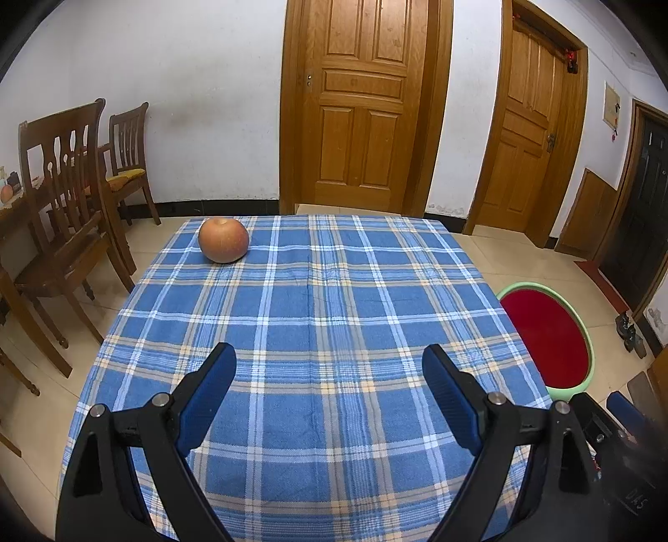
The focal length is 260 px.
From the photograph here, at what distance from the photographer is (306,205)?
73.58 inches

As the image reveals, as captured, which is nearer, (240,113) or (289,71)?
(289,71)

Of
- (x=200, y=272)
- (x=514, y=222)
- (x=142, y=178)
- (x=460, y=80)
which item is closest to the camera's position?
(x=200, y=272)

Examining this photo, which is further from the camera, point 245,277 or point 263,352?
point 245,277

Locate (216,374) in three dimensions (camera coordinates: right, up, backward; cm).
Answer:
(-4.5, -3.9, -8.9)

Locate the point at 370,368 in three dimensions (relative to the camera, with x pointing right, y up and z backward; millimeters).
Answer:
(39, -93, -244)

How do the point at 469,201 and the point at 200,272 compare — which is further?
the point at 469,201

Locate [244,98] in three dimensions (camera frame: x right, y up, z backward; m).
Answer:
(-0.512, 1.053, -1.192)

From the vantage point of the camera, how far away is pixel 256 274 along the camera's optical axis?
349 millimetres

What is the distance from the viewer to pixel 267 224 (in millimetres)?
466

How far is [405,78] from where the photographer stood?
4.139 feet

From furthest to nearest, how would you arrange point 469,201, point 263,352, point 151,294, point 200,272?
point 469,201, point 200,272, point 151,294, point 263,352

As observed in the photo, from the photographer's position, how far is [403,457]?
0.171m

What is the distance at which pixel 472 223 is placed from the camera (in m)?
1.685

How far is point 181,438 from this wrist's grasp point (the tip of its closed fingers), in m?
0.088

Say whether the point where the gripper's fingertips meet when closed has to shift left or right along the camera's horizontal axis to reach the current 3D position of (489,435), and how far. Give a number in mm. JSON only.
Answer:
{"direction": "right", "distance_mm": 46}

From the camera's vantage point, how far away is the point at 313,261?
0.378m

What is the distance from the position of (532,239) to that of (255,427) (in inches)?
101.97

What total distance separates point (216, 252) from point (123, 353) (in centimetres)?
19.0

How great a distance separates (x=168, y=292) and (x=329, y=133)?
5.286ft

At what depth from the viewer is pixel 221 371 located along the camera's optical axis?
93 millimetres

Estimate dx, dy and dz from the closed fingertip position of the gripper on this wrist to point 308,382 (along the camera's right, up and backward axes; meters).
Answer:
(-0.021, -0.066, -0.098)

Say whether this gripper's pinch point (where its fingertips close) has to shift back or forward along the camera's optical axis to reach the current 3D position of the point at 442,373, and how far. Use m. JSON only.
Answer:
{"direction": "back", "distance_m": 0.042}

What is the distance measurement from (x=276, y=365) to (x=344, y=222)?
316 millimetres

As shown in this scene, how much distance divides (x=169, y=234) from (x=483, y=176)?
2.194 m

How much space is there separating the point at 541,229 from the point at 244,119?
2.515 m

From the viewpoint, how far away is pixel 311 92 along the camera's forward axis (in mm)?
1374
